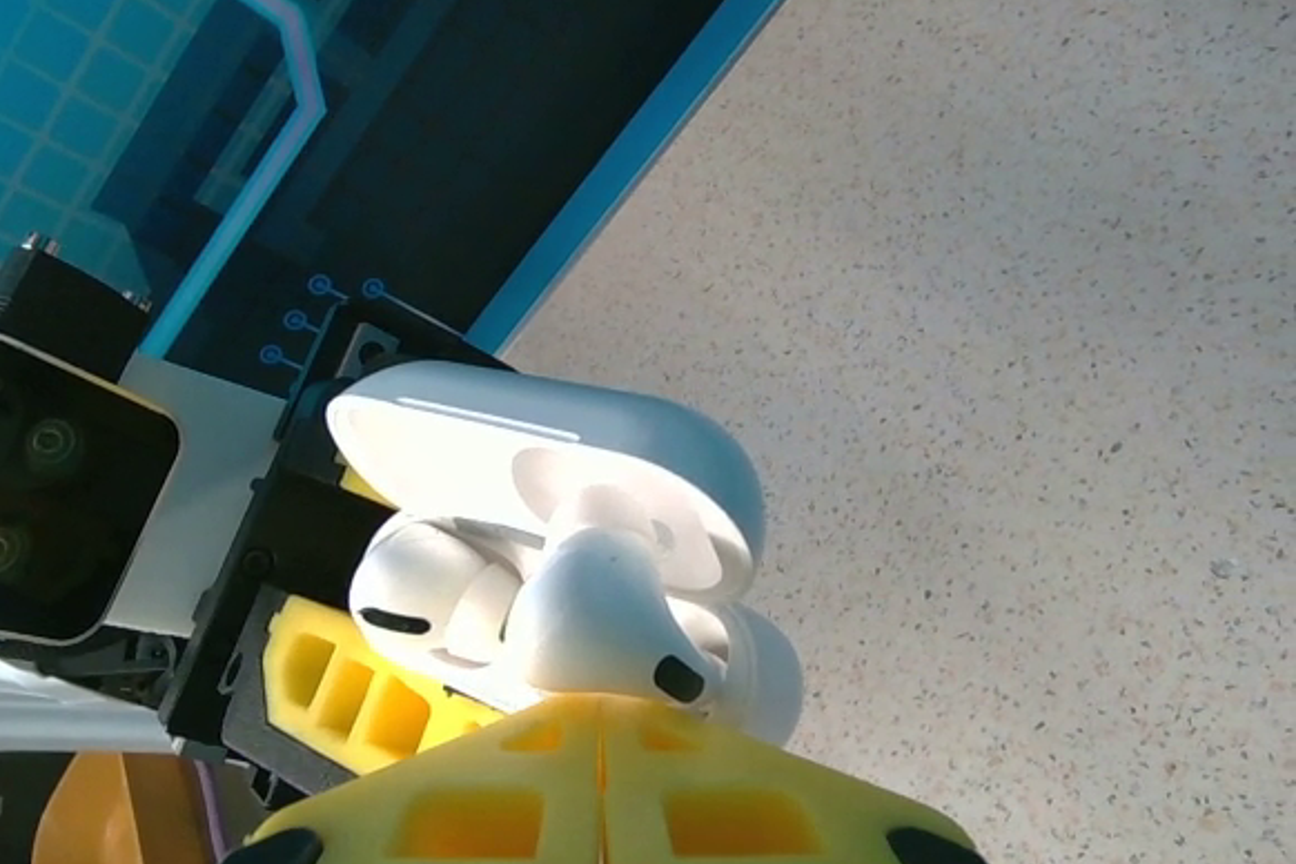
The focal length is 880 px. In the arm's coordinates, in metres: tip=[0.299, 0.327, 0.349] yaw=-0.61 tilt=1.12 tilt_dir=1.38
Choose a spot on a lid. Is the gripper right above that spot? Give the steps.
Lid: at (502, 448)
Spot straight below the gripper: (1189, 847)
Error right in the image ≈ -0.005 m
Error up in the image ≈ 0.032 m
Image right, in the arm's axes = (cos(yaw), sin(yaw)) = (cos(-0.61), sin(-0.61)) = (0.820, -0.573)
Image up, in the arm's axes = (-sin(yaw), cos(yaw)) = (0.573, 0.820)
Move = error right × image right + error up × image up = -0.005 × (0.820, -0.573) + 0.032 × (0.573, 0.820) = (0.014, 0.029) m
Goal = tip + move = (0.299, 0.327) + (0.014, 0.029) = (0.313, 0.356) m
Length of the move = √(0.014² + 0.029²) = 0.032 m
Lined up (within 0.02 m)? 0.032 ≥ 0.02, so no
